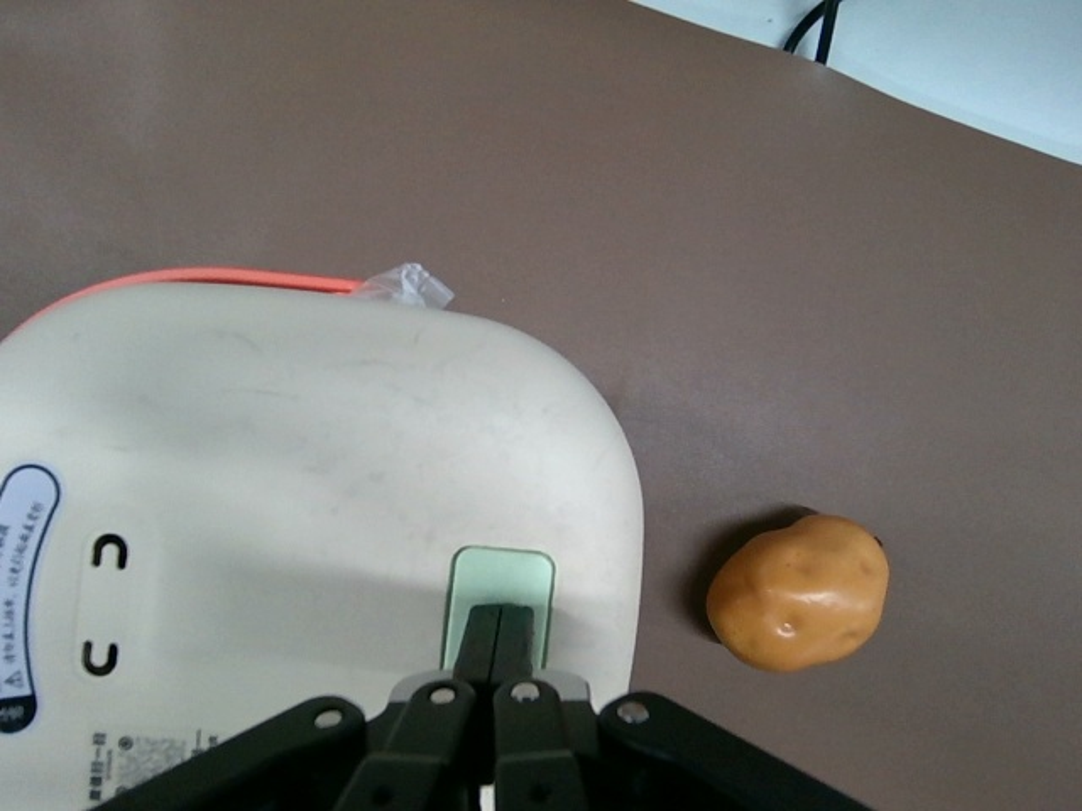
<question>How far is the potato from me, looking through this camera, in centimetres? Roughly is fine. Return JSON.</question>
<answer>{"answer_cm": 30}</answer>
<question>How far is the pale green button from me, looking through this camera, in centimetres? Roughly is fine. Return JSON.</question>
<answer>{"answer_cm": 16}</answer>
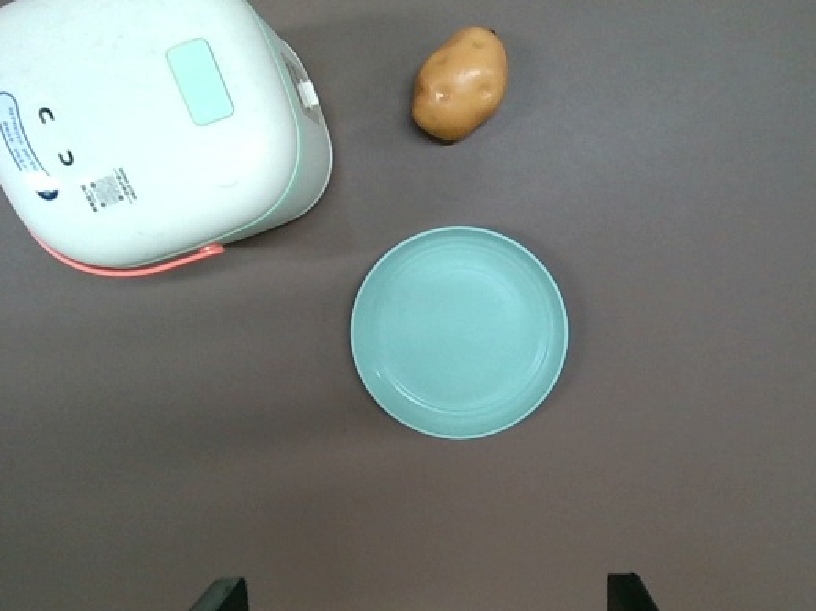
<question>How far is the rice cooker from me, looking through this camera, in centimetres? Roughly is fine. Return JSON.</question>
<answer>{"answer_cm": 35}</answer>
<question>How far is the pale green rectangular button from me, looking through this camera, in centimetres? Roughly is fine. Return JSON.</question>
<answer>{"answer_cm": 35}</answer>
